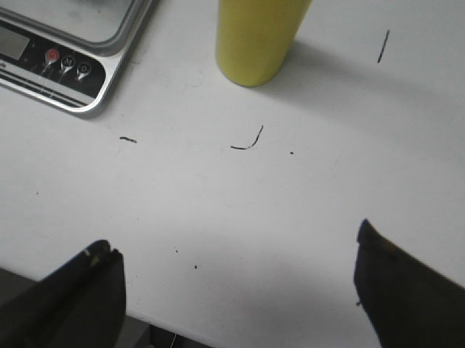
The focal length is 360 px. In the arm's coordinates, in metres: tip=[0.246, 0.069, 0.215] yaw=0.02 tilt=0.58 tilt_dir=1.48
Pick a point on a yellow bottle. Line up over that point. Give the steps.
Yellow bottle: at (259, 36)
Going straight down, the gripper lands at: (223, 252)
Offset right in the picture ~ 0.025 m
Offset up in the picture ~ 0.146 m
Picture right, in the arm's axes = (cos(yaw), sin(yaw)) = (cos(0.02), sin(0.02)) = (1.000, 0.020)
Picture up, in the arm's axes = (-sin(yaw), cos(yaw)) = (-0.020, 1.000)
Move = offset right * picture right + offset up * picture up = 0.025 * (1.000, 0.020) + 0.146 * (-0.020, 1.000) = (0.022, 0.146) m
Goal = tip + move = (0.246, 0.069) + (0.022, 0.146) = (0.268, 0.215) m
Distance to move = sqrt(0.022**2 + 0.146**2) = 0.148 m
Already lined up (within 0.02 m)? 0.148 >= 0.02, so no
